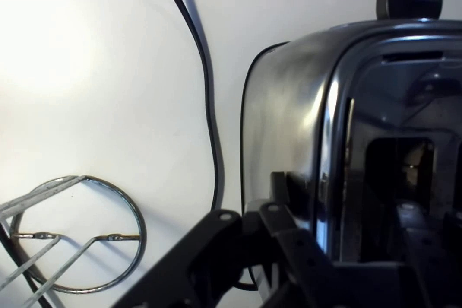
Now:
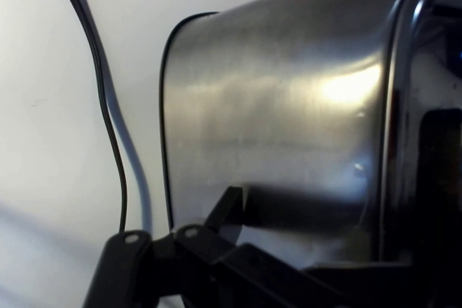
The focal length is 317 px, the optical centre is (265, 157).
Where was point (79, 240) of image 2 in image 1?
hidden
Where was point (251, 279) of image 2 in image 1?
on the gripper
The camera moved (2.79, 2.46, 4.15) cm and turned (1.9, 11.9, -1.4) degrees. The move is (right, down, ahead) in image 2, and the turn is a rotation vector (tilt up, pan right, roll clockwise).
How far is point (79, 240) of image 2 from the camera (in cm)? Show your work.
Same point in image 1: hidden, so can't triangulate
Depth by eye: about 27.0 cm
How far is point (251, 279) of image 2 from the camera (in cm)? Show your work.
Same point in image 1: it moves with the camera, so can't triangulate
Depth by eye: about 8.3 cm
